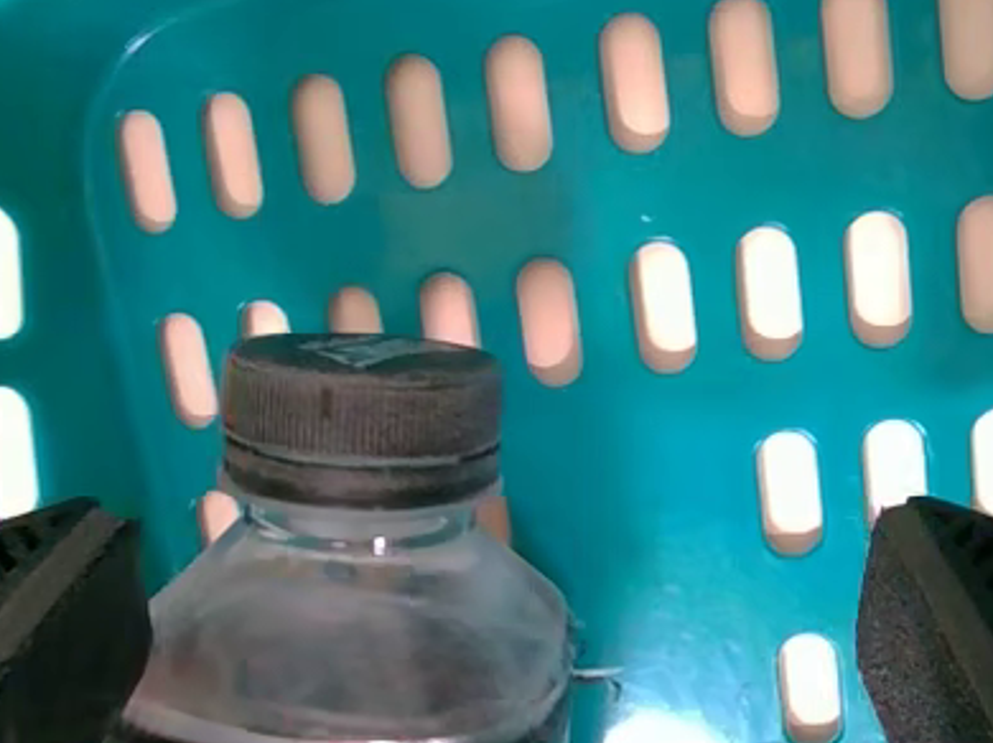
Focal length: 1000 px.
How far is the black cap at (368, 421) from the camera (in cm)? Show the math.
Physical size ≈ 3.7 cm
Opposite edges: (221, 418), (496, 425)
Apparent size = sqrt((496 - 221)^2 + (425 - 418)^2) = 275 px
Distance from the camera = focal length * physical size / apparent size = 1000 * 3.7 / 275 = 13.5 cm
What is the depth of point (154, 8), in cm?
17.1
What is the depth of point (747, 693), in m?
0.18
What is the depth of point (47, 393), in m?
0.17
